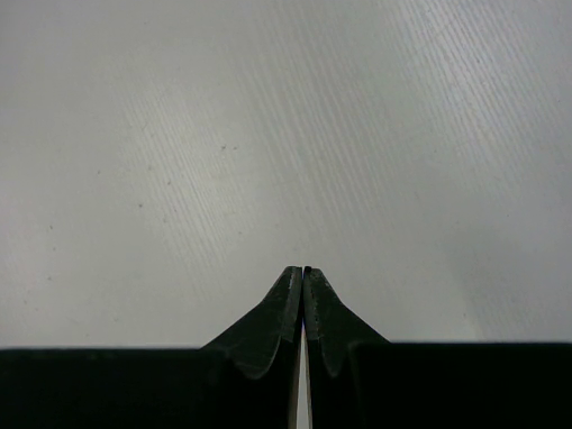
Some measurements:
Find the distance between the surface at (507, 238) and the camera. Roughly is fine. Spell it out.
twenty-three centimetres
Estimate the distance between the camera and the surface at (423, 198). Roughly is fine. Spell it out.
twenty-four centimetres
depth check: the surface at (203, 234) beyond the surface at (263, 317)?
yes
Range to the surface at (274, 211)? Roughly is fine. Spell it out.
twenty-six centimetres
